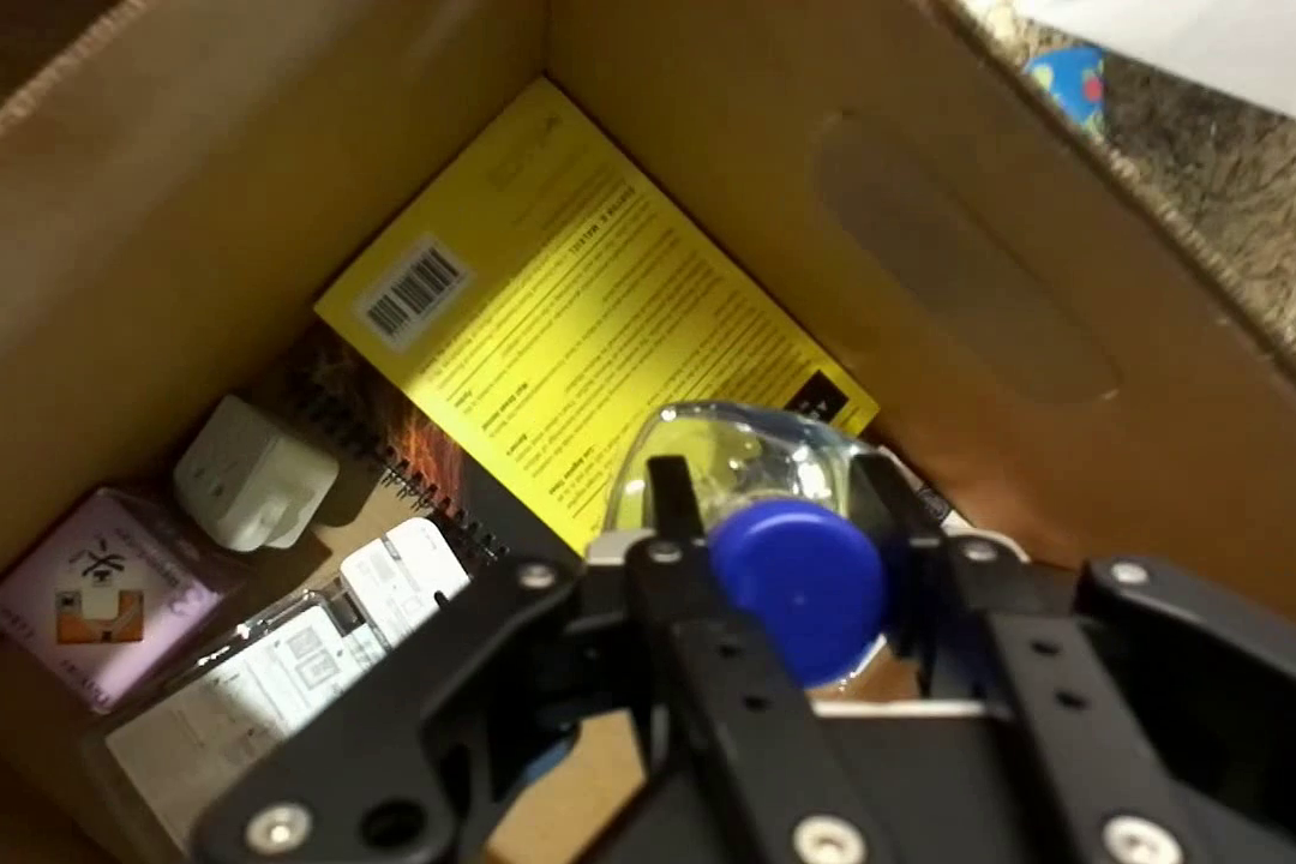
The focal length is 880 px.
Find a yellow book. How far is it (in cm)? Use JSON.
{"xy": [545, 304], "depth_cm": 36.7}
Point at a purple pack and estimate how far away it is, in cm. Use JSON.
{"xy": [118, 583], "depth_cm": 32.9}
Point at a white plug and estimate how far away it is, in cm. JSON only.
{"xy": [252, 472], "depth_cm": 34.2}
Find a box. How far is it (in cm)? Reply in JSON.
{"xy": [87, 277], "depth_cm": 20.9}
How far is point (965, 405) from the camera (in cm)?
30.5
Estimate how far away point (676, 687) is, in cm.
9.5
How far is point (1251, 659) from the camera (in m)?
0.103
